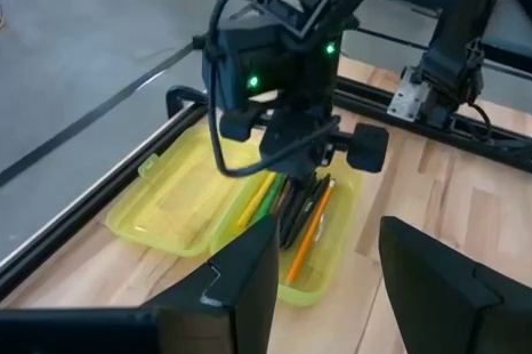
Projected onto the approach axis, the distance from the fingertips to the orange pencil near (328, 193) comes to 15.0 inches.
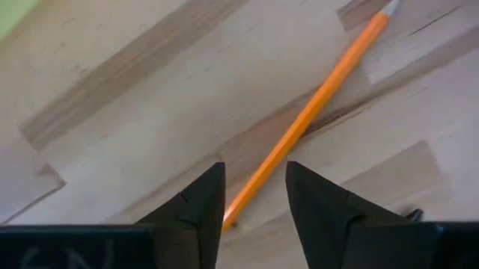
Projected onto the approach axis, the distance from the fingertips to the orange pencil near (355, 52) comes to 1.4 inches.
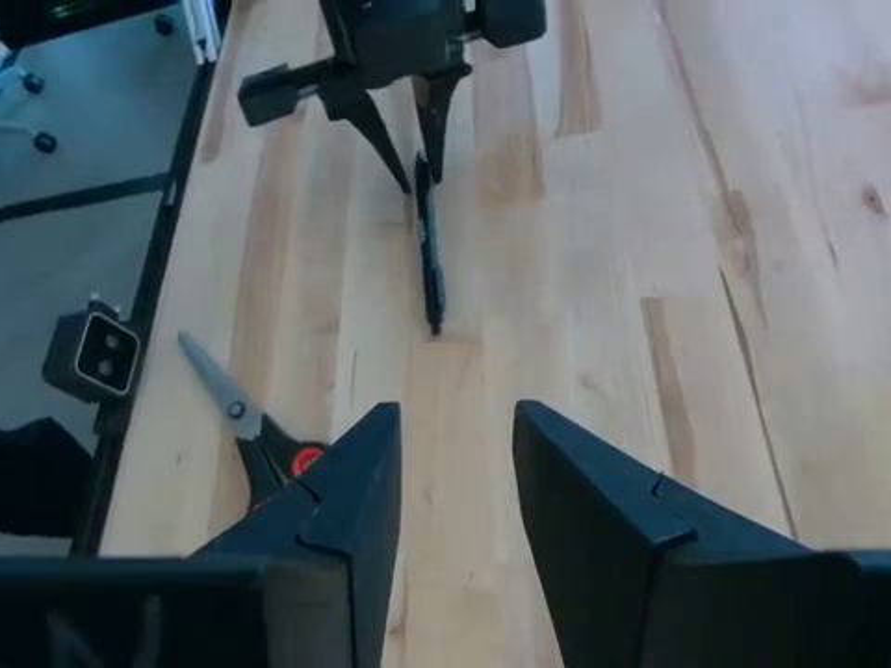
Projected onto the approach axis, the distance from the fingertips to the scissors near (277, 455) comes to 7.7 inches.
